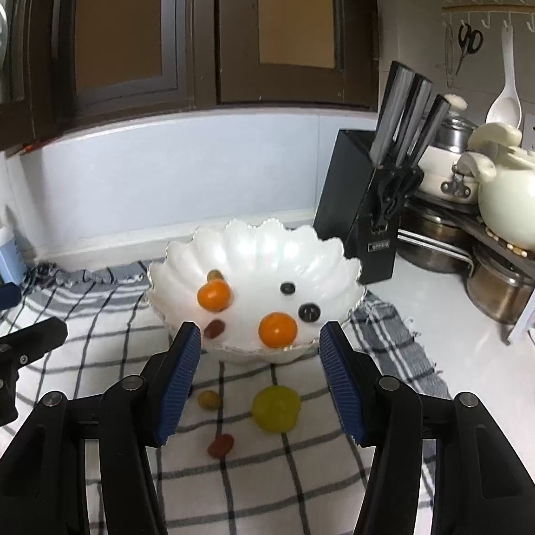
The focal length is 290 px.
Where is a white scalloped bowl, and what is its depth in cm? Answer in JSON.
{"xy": [256, 247], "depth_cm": 47.8}
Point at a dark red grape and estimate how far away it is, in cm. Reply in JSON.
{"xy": [220, 445], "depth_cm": 21.8}
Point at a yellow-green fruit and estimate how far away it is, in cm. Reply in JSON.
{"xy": [276, 408], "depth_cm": 22.7}
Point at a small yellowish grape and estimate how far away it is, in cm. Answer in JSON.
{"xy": [208, 401], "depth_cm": 25.6}
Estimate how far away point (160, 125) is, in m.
0.415
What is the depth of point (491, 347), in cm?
29.9
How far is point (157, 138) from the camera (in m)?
0.425
